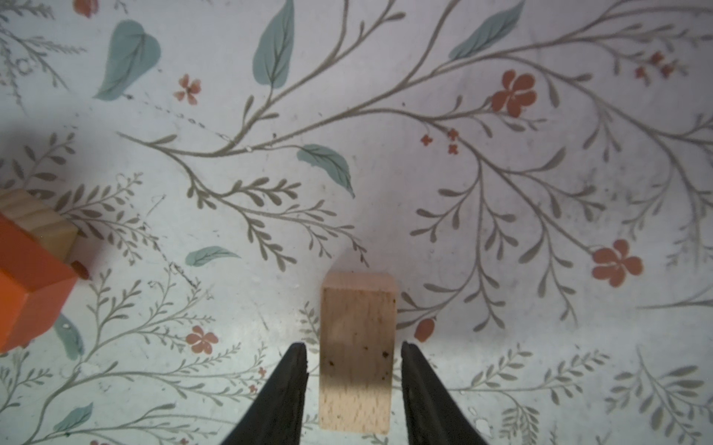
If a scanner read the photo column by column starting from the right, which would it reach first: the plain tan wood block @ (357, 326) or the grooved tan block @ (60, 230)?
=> The plain tan wood block.
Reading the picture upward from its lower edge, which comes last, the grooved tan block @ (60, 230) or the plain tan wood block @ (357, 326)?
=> The grooved tan block.
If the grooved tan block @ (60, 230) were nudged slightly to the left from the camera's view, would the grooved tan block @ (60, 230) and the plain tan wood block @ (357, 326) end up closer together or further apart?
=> Further apart.
